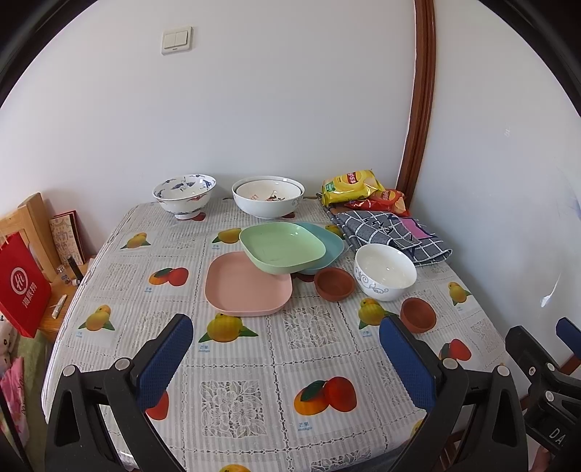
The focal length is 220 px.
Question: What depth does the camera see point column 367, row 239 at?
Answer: 45.3 cm

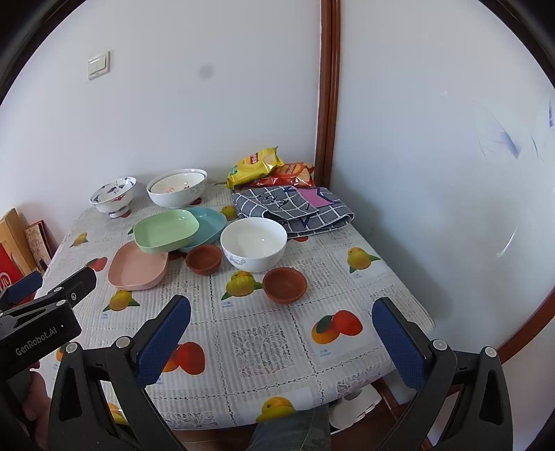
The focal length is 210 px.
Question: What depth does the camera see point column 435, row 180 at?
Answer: 38.1 cm

